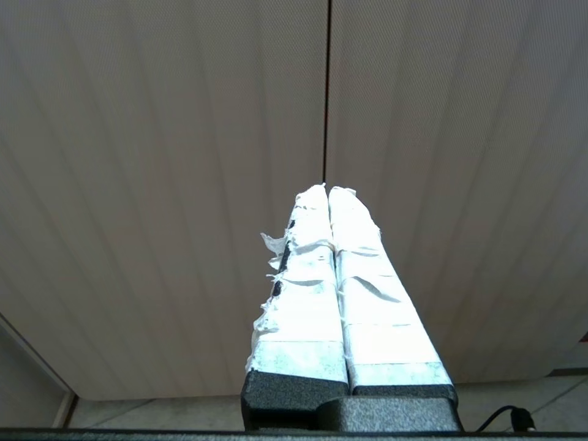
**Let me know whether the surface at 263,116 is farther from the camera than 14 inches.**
Yep

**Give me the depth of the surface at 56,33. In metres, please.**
Maybe 0.399 metres.

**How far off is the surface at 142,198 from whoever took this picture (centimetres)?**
Roughly 54.3 centimetres from the viewpoint.

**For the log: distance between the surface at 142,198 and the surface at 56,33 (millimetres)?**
It comes to 217 millimetres.

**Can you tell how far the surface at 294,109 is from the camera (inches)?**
18.3 inches from the camera.

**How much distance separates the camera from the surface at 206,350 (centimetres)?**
Close to 81.7 centimetres.

